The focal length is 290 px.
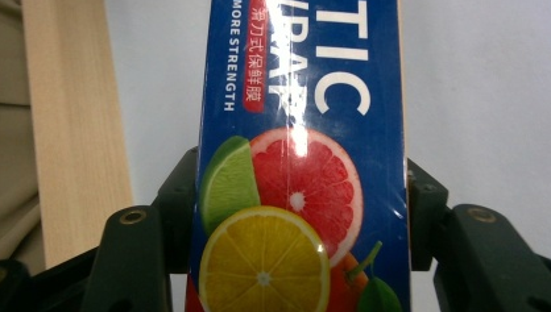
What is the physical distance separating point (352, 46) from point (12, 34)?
0.264 m

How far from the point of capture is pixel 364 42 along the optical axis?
79 millimetres

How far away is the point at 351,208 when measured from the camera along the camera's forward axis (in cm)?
7.1

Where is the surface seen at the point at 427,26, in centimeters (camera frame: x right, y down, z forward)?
(8.5, -7.3, 16.0)

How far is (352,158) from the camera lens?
7.3 cm

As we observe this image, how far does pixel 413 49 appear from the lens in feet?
0.519

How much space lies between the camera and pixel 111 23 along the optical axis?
183 millimetres

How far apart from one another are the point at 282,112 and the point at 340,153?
0.018 meters

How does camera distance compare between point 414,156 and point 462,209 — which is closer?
point 462,209

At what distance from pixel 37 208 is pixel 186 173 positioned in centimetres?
17.3

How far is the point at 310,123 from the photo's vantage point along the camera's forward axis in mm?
74

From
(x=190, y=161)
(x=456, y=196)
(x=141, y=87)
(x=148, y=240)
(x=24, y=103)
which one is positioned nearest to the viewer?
(x=148, y=240)

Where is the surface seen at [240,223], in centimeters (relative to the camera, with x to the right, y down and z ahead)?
(-0.8, 1.6, 6.8)

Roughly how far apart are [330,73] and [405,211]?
41mm

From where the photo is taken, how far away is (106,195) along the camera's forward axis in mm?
178

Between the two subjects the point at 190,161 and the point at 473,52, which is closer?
the point at 190,161

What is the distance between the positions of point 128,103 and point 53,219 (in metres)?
0.091

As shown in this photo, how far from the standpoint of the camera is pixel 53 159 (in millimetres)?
188

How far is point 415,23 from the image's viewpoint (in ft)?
0.529

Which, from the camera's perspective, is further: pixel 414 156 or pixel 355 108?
pixel 414 156

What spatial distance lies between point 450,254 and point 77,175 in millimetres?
207

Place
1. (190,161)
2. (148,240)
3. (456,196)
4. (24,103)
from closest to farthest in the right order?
1. (148,240)
2. (190,161)
3. (456,196)
4. (24,103)

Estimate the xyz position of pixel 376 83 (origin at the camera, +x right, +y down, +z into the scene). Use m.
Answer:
(0.027, -0.019, 0.077)
